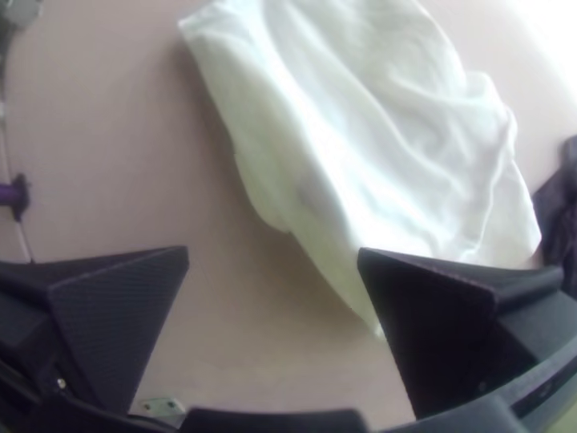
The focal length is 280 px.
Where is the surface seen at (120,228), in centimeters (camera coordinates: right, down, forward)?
(-15.4, 1.5, 22.0)

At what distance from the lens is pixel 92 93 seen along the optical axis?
213 mm

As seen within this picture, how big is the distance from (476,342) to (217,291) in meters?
0.20

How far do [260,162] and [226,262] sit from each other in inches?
4.15

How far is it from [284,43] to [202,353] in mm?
258

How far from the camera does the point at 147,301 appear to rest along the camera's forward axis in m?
0.07

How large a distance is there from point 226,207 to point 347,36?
15.3 cm

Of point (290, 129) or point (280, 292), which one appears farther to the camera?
point (280, 292)

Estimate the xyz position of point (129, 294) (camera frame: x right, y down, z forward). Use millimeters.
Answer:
(-43, 23, 64)

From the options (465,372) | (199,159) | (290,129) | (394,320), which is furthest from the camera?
(199,159)

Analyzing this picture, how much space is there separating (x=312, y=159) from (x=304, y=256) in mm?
105

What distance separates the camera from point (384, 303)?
0.09 metres

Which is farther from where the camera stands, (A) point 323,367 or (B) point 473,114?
(A) point 323,367

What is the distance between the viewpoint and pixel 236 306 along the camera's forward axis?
0.718ft

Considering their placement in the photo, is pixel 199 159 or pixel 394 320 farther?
pixel 199 159

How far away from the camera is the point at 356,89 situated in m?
0.14

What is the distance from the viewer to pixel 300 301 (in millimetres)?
216

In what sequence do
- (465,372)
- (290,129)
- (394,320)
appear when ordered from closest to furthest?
(465,372) → (394,320) → (290,129)

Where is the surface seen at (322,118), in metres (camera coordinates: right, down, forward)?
(0.019, -0.052, 0.140)

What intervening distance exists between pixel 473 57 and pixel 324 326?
0.29 metres

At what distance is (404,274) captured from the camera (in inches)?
2.98

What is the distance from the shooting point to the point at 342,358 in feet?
0.71

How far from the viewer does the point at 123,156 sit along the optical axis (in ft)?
0.71
